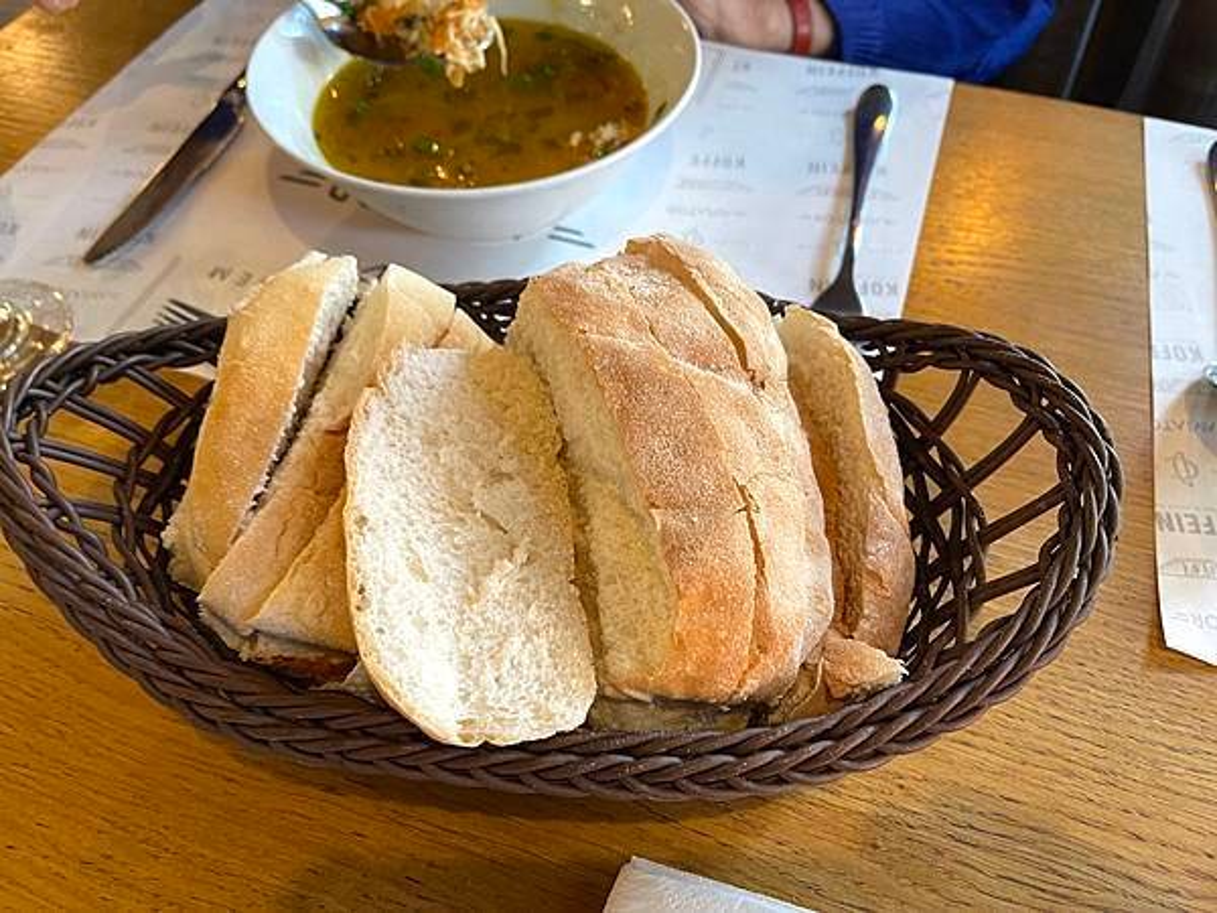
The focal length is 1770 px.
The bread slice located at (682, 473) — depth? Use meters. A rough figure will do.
0.50 m or so.

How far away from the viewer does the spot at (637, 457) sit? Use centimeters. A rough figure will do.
50 cm or so.

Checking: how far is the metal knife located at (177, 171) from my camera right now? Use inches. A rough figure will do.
27 in or so.

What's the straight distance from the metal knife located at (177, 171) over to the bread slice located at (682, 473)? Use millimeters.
Straight line: 297 mm.

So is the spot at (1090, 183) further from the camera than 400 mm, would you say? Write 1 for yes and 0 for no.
1

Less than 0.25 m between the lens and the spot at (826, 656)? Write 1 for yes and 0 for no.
0

